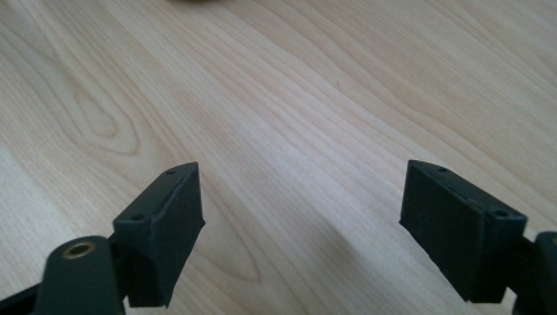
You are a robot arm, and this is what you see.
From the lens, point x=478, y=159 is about 152 millimeters away.
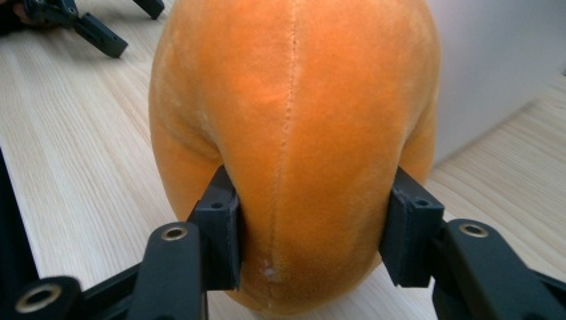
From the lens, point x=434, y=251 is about 71 millimeters away.
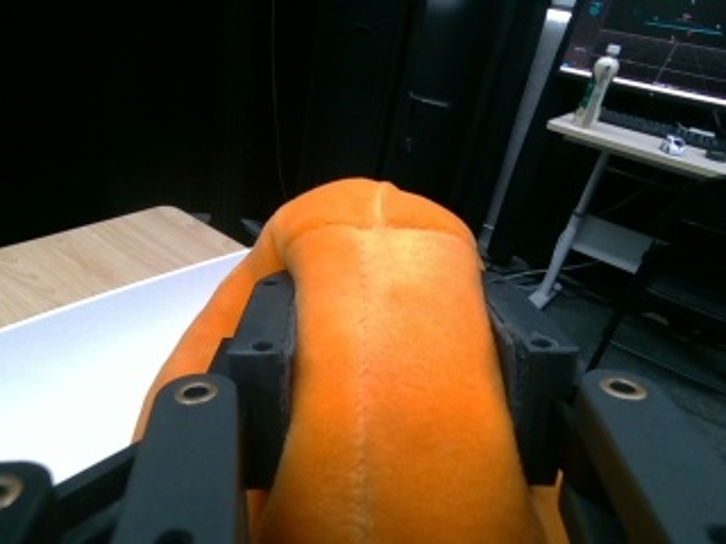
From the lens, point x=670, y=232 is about 1340 millimeters away.
